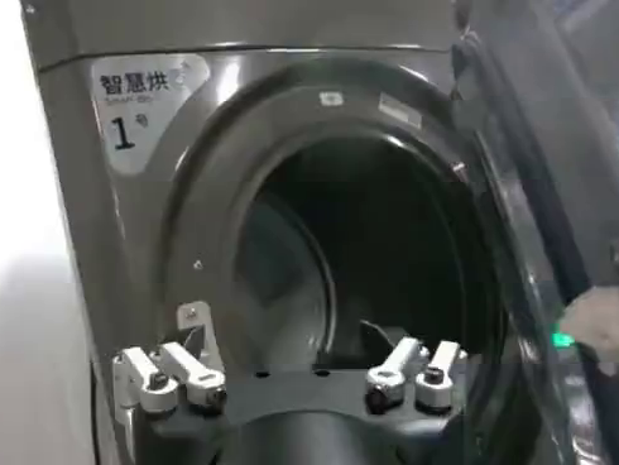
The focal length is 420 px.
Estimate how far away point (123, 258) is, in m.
0.39
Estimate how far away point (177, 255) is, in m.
0.41
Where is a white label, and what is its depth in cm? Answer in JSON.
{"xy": [144, 85], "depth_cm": 40.9}
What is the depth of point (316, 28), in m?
0.51
